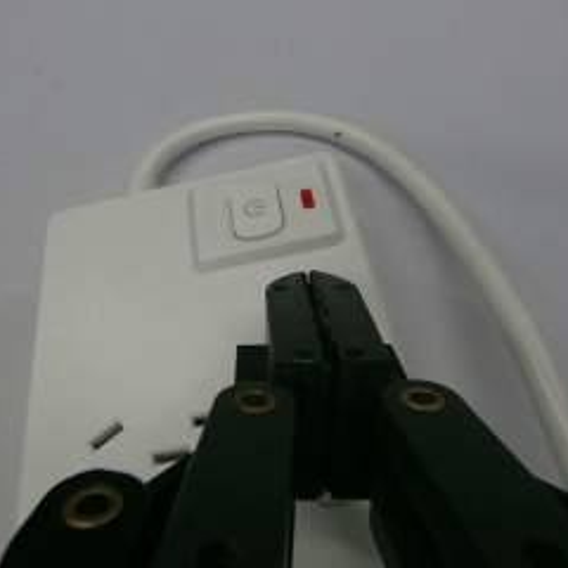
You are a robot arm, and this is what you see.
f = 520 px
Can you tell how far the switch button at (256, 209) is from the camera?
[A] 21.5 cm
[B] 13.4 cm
[B] 13.4 cm
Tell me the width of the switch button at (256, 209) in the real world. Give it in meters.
0.013 m
